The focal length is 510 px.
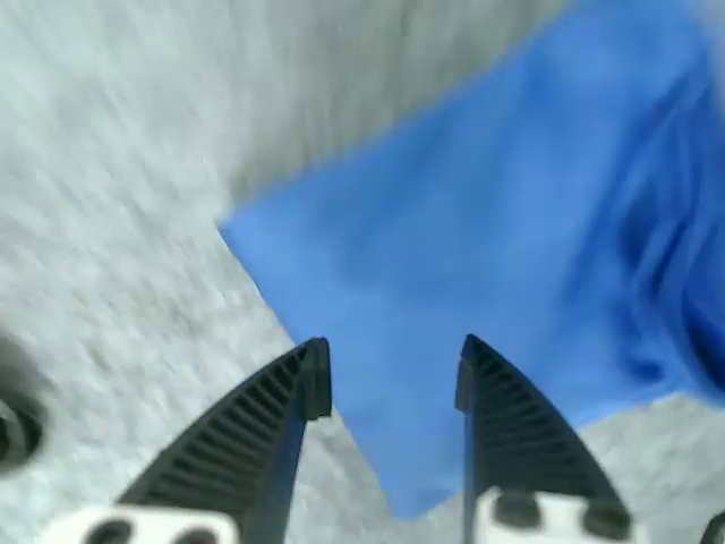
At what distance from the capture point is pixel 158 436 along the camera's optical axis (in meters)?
0.22

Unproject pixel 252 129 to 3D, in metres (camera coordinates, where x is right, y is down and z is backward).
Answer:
(-0.036, -0.048, -0.171)

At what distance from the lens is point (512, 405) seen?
0.341ft

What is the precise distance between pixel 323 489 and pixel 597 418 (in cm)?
12.0

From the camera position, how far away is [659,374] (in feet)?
0.64

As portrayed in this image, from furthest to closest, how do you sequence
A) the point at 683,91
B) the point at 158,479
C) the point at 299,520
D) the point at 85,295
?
the point at 299,520 → the point at 85,295 → the point at 683,91 → the point at 158,479

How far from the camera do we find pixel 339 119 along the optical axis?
0.553 ft

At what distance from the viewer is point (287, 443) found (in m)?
0.10

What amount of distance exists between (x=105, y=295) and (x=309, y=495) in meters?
0.12

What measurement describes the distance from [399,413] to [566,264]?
3.44 inches

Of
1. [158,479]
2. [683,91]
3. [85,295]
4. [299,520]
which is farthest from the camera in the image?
[299,520]

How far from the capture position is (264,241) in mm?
174

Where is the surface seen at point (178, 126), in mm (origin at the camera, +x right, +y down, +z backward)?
(-61, -49, -172)

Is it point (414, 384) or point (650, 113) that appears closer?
point (650, 113)

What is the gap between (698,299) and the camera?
18.2 centimetres

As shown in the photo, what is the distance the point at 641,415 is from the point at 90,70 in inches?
9.51

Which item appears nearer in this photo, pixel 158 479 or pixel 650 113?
pixel 158 479

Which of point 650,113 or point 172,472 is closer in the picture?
point 172,472

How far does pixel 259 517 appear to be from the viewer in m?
0.08

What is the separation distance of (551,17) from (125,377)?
0.659ft

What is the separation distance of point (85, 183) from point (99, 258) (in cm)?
2.8

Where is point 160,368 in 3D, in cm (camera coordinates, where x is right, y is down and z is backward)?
(-8.0, 3.8, -20.5)

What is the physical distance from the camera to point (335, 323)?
0.19 meters
